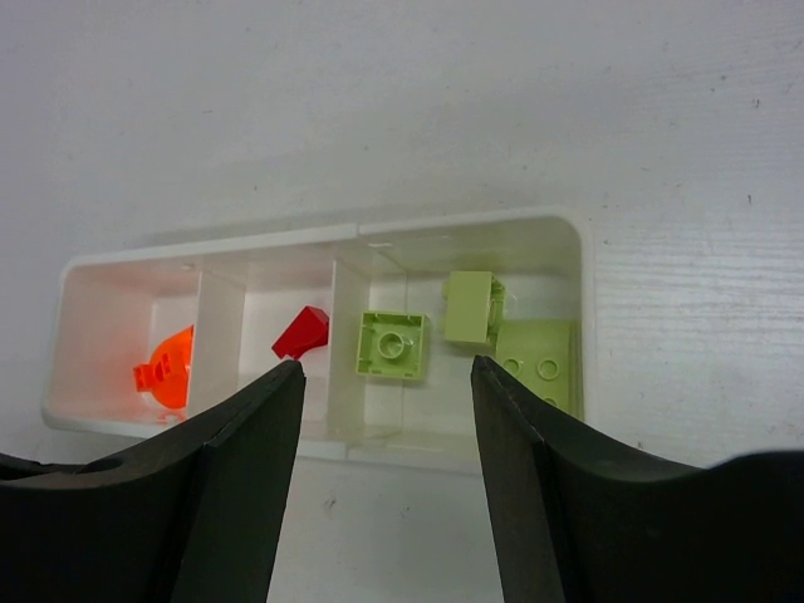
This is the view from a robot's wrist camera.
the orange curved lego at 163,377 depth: 30.5 centimetres.
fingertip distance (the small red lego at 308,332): 12.4 centimetres.
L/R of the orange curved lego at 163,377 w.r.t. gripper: Left.
